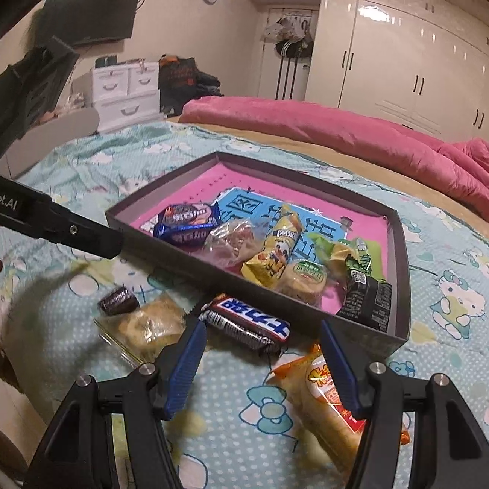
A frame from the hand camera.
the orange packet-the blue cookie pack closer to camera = the orange packet
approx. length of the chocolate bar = 2.5 inches
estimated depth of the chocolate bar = 5.9 inches
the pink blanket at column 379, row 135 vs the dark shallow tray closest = the dark shallow tray
